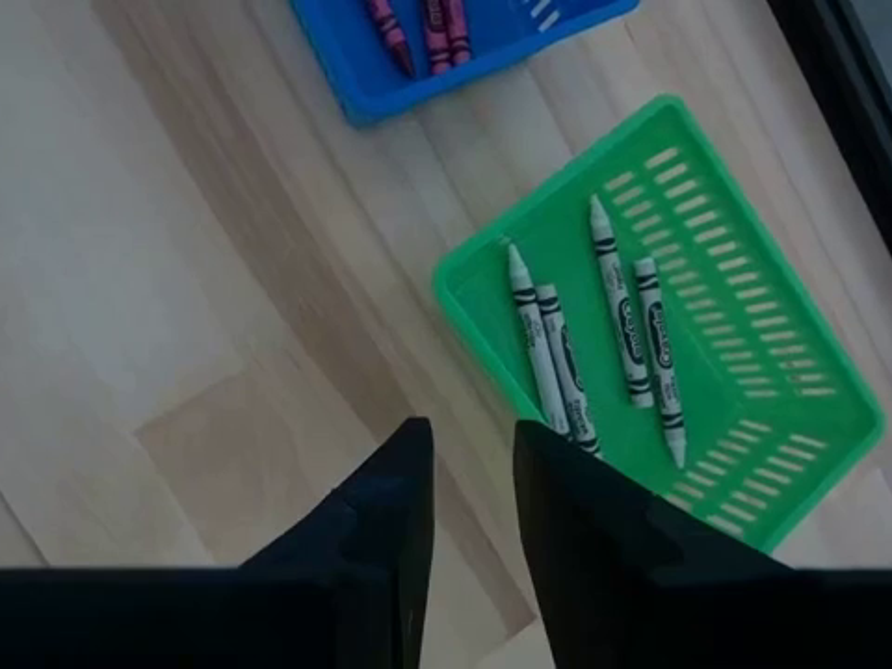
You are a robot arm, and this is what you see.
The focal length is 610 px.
which way to nudge the arm for the green basket at (781, 407), left or right

right

which way to nudge the arm for the magenta crayon at (389, 36), left or right

left

Can you tell how far the magenta crayon at (389, 36) is from the camera? Measure in cm. Leave out the unit.

23.4

